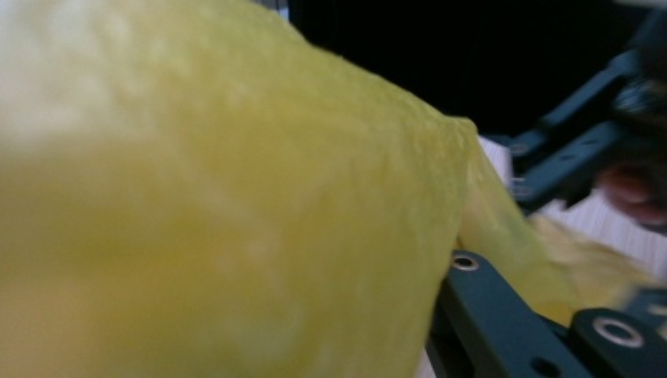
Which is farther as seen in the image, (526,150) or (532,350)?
(526,150)

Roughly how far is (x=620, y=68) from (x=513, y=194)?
0.070 metres

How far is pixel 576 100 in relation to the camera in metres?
0.151

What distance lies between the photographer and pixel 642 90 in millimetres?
136

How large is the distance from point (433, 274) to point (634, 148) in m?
0.124

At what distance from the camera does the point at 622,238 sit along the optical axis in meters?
0.401

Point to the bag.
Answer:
(236, 221)

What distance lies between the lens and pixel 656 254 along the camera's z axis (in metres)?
0.387

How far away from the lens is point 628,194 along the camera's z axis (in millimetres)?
167

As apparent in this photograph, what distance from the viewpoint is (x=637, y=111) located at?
0.134m

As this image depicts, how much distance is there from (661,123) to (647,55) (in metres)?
0.026

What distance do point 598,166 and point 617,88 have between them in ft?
0.110

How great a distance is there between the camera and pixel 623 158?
146 mm

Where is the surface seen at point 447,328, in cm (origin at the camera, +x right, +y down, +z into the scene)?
(2.4, 3.0, 7.3)

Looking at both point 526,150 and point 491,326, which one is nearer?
point 491,326

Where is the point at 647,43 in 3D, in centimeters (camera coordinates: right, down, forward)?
(11.4, -5.3, 12.4)

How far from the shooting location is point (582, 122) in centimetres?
15.1

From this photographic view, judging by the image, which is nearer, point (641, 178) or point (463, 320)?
point (463, 320)
